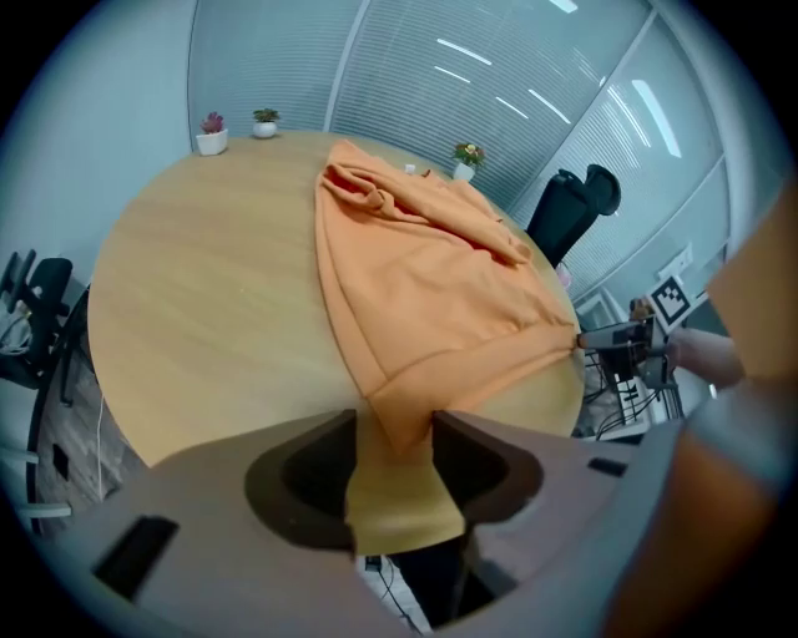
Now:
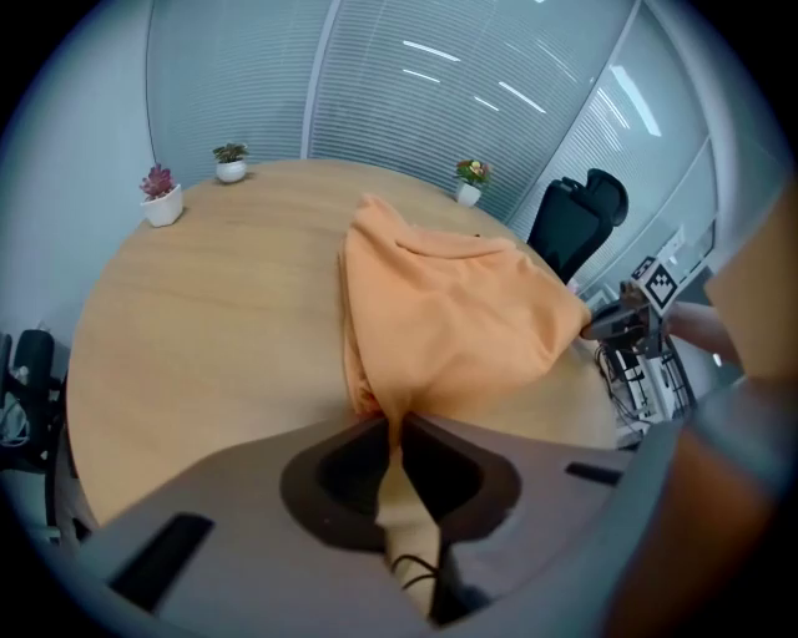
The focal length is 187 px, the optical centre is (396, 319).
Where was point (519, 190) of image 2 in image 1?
[522, 182]
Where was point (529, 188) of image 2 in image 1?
[531, 181]
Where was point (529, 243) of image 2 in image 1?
[527, 232]
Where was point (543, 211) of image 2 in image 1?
[542, 203]
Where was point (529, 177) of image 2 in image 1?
[532, 171]
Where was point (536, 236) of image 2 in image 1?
[535, 226]
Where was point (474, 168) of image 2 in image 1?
[469, 150]
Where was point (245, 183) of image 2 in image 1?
[274, 141]
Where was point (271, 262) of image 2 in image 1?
[286, 175]
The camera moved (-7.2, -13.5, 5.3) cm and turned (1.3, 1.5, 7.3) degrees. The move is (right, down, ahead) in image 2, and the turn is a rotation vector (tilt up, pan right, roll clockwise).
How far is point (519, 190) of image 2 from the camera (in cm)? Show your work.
Match in image 1: (522, 182)
Lens distortion: too large to triangulate
Depth by eye ≈ 76.0 cm
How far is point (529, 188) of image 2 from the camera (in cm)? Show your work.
Match in image 1: (531, 181)
Lens distortion: too large to triangulate
Depth by eye ≈ 73.7 cm
